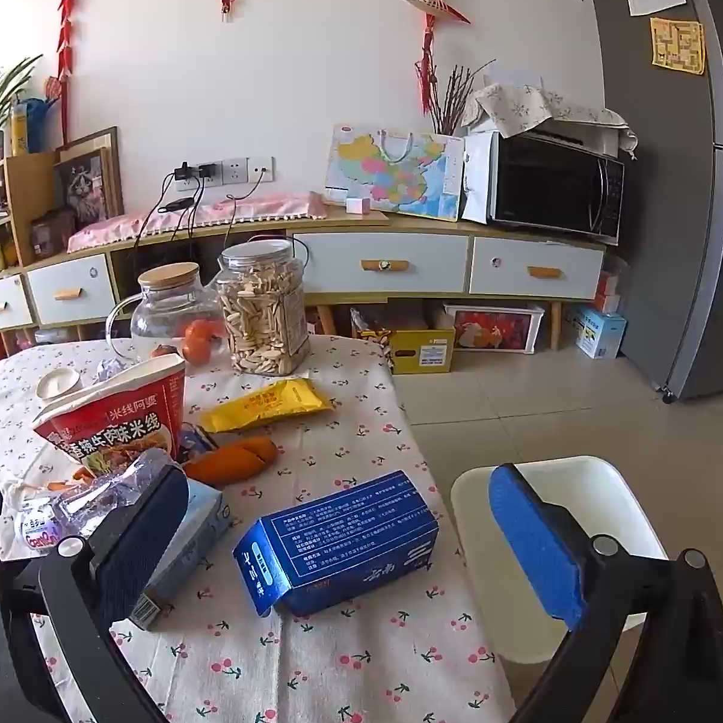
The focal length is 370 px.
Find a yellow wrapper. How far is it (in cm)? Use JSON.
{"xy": [285, 398], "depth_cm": 38.6}
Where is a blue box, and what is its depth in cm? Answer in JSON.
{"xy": [305, 558], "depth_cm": 19.5}
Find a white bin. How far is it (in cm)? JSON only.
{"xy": [589, 488], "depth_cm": 36.9}
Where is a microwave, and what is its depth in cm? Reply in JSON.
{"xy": [526, 181], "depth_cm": 79.0}
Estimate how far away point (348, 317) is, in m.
1.073
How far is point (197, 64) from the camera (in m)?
0.850
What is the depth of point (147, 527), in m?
0.081
